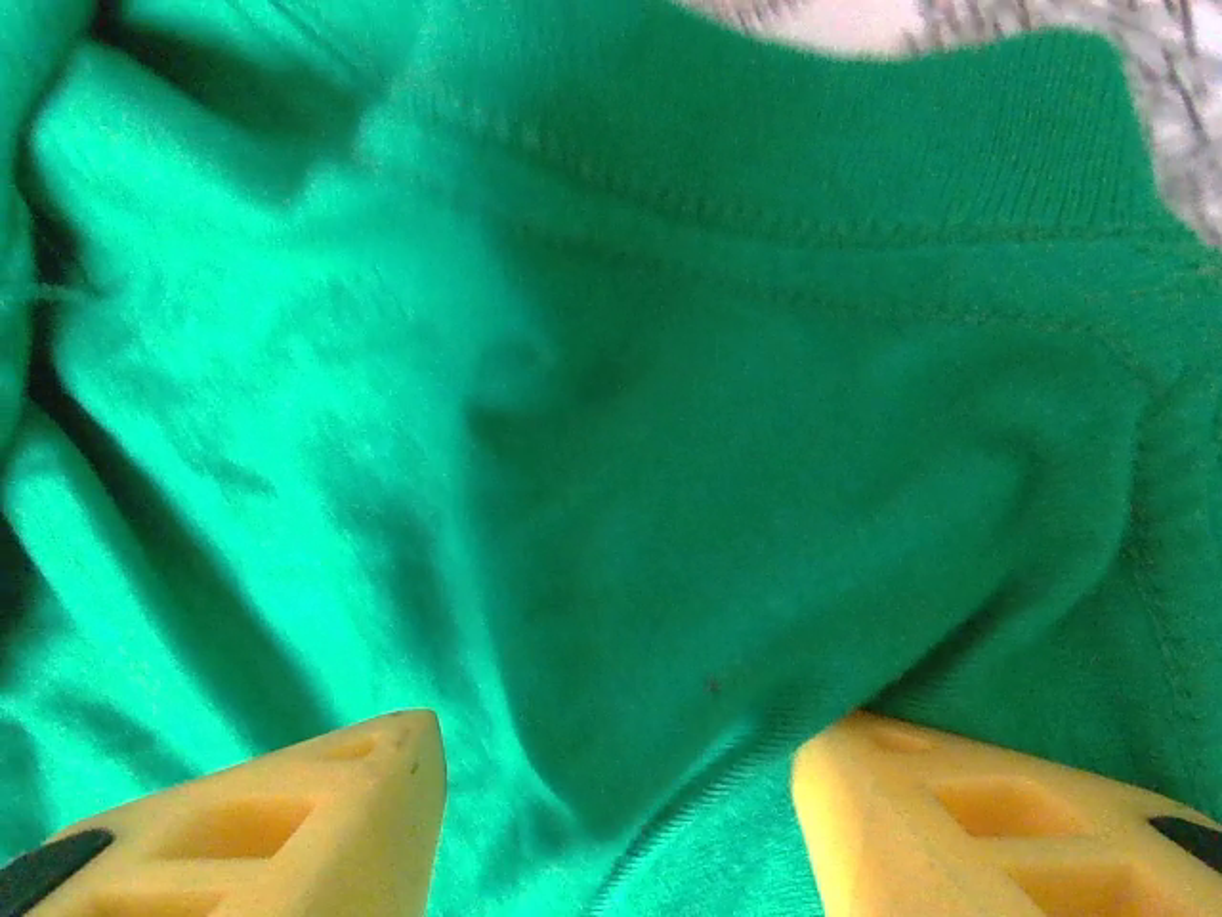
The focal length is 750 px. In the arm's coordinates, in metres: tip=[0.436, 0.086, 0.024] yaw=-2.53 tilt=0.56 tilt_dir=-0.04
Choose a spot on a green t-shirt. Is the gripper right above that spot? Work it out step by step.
Green t-shirt: at (638, 390)
Spot straight below the gripper: (641, 726)
Error right in the picture ~ 0.000 m
Error up in the picture ~ 0.043 m
Picture right, in the arm's axes = (cos(yaw), sin(yaw)) = (cos(-2.53), sin(-2.53)) = (-0.819, -0.574)
Picture up, in the arm's axes = (-sin(yaw), cos(yaw)) = (0.574, -0.819)
Move = error right * picture right + error up * picture up = 0.000 * (-0.819, -0.574) + 0.043 * (0.574, -0.819) = (0.025, -0.035) m
New position = tip + move = (0.436, 0.086) + (0.025, -0.035) = (0.461, 0.051) m
Distance to move = sqrt(0.025**2 + (-0.035)**2) = 0.043 m
Lined up (within 0.02 m)? 0.043 >= 0.02, so no
